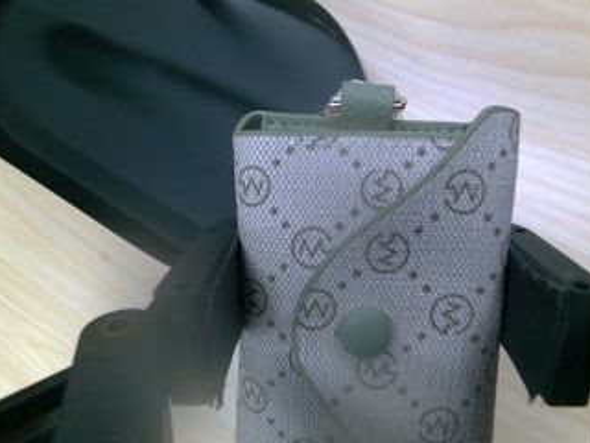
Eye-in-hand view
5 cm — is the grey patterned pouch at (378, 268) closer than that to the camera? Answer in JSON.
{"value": false}
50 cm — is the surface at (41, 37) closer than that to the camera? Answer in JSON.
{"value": true}
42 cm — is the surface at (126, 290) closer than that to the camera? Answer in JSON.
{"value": true}
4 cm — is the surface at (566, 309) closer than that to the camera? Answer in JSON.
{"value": false}
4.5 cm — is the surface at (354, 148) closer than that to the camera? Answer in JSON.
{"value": false}
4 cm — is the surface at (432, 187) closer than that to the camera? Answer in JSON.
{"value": false}
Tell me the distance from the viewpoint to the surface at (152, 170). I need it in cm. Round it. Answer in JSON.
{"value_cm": 25}
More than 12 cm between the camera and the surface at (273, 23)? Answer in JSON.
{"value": true}
